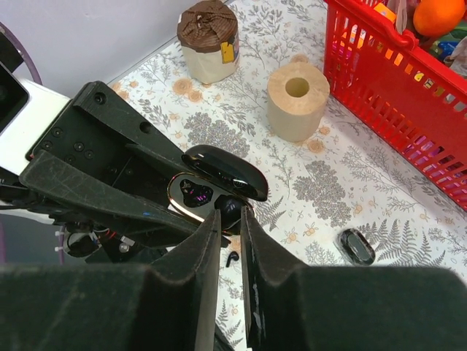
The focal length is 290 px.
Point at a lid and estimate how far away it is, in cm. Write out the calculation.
Location: (213, 164)
Endpoints: (187, 150), (267, 192)
Apparent size = sqrt((267 - 187)^2 + (192 - 150)^2) = 90 px
Real size: about 5.0 cm
Distance = focal length * real size / apparent size = 290 * 5.0 / 90 = 16.1 cm
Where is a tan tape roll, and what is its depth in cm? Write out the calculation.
Location: (297, 87)
Endpoints: (298, 62), (298, 141)
Apparent size = 141 - 62 = 79 px
Real size: about 14.4 cm
Distance = focal length * real size / apparent size = 290 * 14.4 / 79 = 52.9 cm
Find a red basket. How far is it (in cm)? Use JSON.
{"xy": [406, 95], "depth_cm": 41.2}
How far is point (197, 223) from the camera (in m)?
0.166
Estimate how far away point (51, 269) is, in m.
0.034
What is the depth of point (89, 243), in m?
0.559
